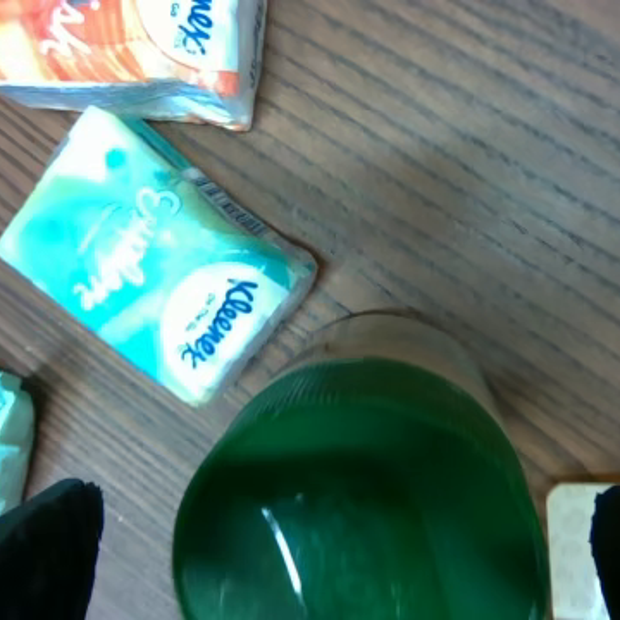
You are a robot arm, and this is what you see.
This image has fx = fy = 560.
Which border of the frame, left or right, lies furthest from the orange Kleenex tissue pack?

right

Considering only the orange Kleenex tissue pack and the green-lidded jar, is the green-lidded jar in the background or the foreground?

the foreground

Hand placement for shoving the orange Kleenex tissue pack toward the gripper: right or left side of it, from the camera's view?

left

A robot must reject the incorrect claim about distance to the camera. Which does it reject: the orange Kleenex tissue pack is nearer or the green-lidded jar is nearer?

the orange Kleenex tissue pack is nearer

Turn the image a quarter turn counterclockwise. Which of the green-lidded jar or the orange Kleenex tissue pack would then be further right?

the green-lidded jar

